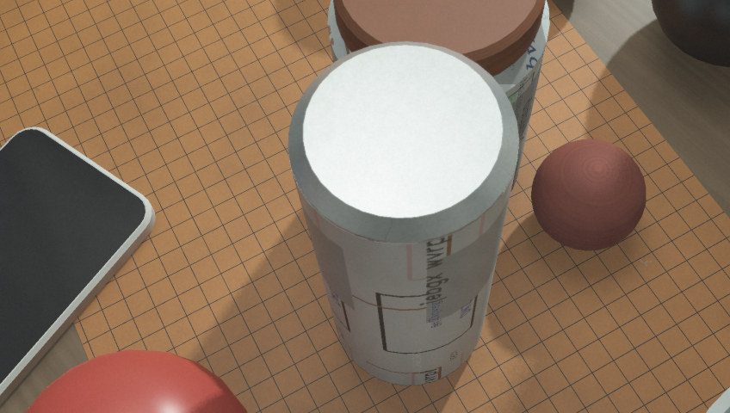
the ball @ (588,194) depth from viewpoint = 29 cm
lens-to-can @ (405,201) distance = 19 cm
the ball @ (588,194)–the surface at (634,13) distance = 12 cm
which farther the surface at (120,58) vs the surface at (399,170) = the surface at (120,58)
the surface at (431,80) range from camera = 20 cm
